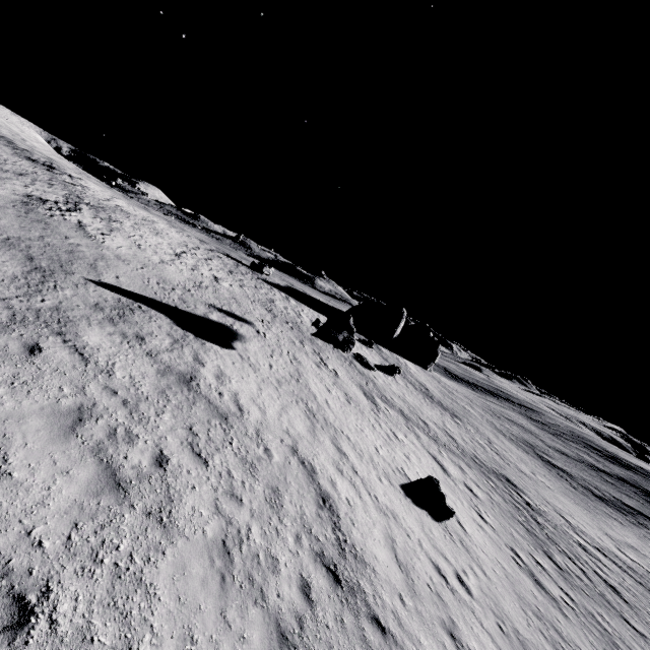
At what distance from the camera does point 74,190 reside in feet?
73.2

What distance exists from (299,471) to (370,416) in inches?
390

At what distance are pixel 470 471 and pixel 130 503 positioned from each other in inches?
887

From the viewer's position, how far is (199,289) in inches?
791

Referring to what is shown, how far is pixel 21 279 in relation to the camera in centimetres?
1014

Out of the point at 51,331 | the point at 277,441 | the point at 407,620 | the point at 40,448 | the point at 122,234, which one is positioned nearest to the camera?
the point at 40,448

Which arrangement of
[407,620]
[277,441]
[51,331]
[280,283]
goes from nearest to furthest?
[407,620] < [51,331] < [277,441] < [280,283]

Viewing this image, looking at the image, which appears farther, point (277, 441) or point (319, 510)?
point (277, 441)

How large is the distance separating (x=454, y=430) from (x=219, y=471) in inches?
1140

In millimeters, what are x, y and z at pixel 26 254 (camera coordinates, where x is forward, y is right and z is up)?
(11656, -10691, 2532)

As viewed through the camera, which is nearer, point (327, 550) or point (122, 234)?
point (327, 550)

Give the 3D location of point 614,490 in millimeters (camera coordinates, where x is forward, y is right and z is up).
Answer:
(43031, 38392, -21852)

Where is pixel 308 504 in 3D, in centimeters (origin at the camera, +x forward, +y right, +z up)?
(927, -48, -511)

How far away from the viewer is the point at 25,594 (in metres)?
4.27

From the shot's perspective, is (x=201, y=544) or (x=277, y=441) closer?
(x=201, y=544)

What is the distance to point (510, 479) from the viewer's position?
26.9 metres

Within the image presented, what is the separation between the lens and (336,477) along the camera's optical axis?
11.4 metres

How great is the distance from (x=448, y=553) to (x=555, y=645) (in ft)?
13.4

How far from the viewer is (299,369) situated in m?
18.8

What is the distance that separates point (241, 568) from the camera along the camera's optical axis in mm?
6398

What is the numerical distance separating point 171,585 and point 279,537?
2.77m

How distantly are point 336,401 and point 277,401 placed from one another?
5.31 metres

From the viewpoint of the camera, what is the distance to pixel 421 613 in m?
8.41
